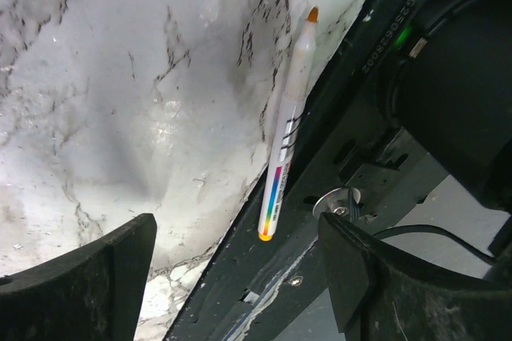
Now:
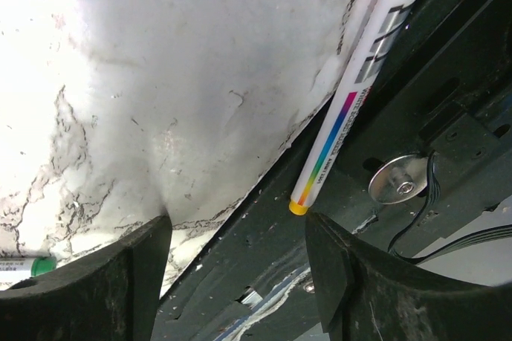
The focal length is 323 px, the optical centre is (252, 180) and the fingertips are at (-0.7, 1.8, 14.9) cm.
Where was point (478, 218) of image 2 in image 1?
[413, 209]
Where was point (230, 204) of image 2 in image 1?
[214, 242]
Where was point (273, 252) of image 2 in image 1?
[258, 263]
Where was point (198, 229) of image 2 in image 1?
[195, 262]
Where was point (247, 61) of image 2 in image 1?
[200, 161]
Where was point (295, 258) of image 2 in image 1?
[276, 263]
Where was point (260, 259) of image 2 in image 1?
[249, 270]
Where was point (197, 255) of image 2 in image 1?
[199, 278]
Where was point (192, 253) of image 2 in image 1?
[194, 278]
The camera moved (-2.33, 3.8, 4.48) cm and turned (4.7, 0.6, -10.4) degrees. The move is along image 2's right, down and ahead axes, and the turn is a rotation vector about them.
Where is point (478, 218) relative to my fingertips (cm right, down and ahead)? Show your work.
Same point in image 1: (413, 209)
Lens distortion: small
Without the rotation = (413, 209) rotated by (-4.7, -0.6, 10.4) degrees = (401, 264)
Shift in x = 401 - 478 = -77 px
Pixels from centre = 401 - 252 = 149 px
Depth = (focal length * move right - pixels from centre * move ahead) / shift = (323 * (-2.33) - 149 * 4.48) / (-77) = (-752.59 - 667.52) / (-77) = -1420.11 / (-77) = 18.4 cm
Right of the camera = (x - centre x) * depth / focal length = (478 - 252) * 18.4 / 323 = 12.9 cm
Down from the camera = (y - centre y) * depth / focal length = (218 - 180) * 18.4 / 323 = 2.2 cm
Offset = (right, down, depth) - fingertips = (12.9, 2.2, 18.4) - (-0.7, 1.8, 14.9) = (13.6, 0.4, 3.5) cm
Would the fingertips close on that exact spot? no
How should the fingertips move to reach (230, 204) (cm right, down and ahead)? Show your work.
Same point in image 1: (214, 242)
Lens distortion: small
Without the rotation = (214, 242) rotated by (-4.7, -0.6, 10.4) degrees = (197, 262)
Shift in y = 262 - 204 = 58 px
Pixels from centre = 262 - 180 = 82 px
Depth = (focal length * move down - pixels from centre * move ahead) / shift = (323 * 3.8 - 82 * 4.48) / 58 = (1227.4 - 367.36) / 58 = 860.04 / 58 = 14.8 cm
Right of the camera = (x - centre x) * depth / focal length = (230 - 252) * 14.8 / 323 = -1.0 cm
Down from the camera = (y - centre y) * depth / focal length = (204 - 180) * 14.8 / 323 = 1.1 cm
Offset = (right, down, depth) - fingertips = (-1.0, 1.1, 14.8) - (-0.7, 1.8, 14.9) = (-0.3, -0.7, -0.1) cm
Would the fingertips close on that exact spot? maybe
